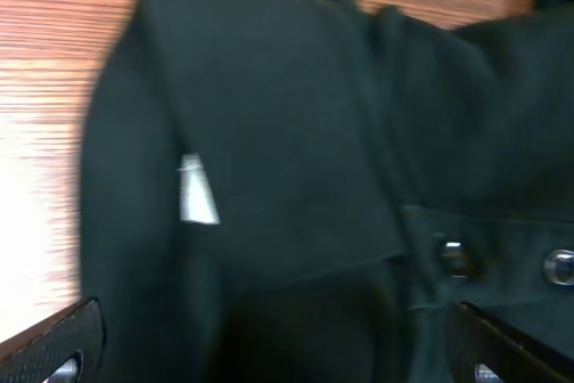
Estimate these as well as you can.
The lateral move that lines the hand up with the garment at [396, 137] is 55 mm to the right.
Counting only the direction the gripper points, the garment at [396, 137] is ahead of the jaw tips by 99 mm.
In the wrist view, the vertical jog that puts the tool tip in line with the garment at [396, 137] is 17 mm up.
